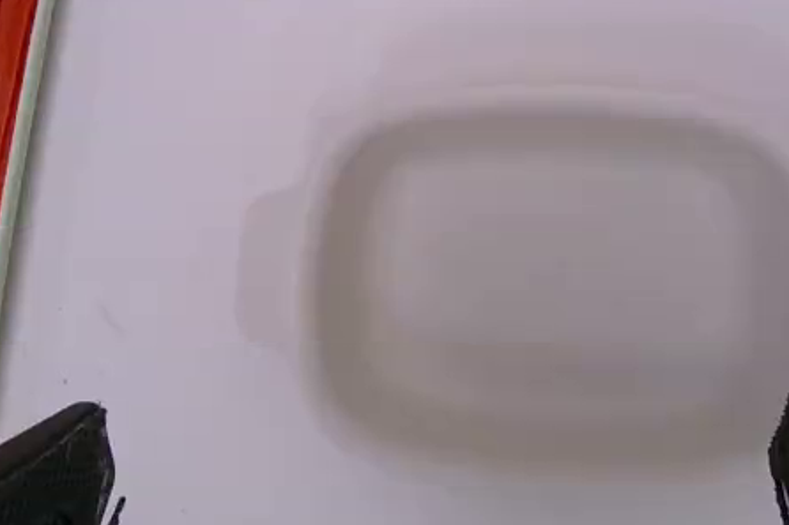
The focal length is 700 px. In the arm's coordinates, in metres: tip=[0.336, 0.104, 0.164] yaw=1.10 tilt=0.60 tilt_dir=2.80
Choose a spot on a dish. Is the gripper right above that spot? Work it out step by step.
Dish: at (556, 264)
Spot straight below the gripper: (489, 334)
Offset right in the picture ≈ 0.028 m
Offset up in the picture ≈ 0.029 m
Picture right, in the arm's axes = (cos(yaw), sin(yaw)) = (cos(1.10), sin(1.10)) = (0.454, 0.891)
Picture up, in the arm's axes = (-sin(yaw), cos(yaw)) = (-0.891, 0.454)
Move = offset right × picture right + offset up × picture up = 0.028 × (0.454, 0.891) + 0.029 × (-0.891, 0.454) = (-0.013, 0.038) m
New position = tip + move = (0.336, 0.104) + (-0.013, 0.038) = (0.323, 0.142) m
Length of the move = √((-0.013)² + 0.038²) = 0.040 m
Lined up (within 0.02 m)? 0.040 ≥ 0.02, so no
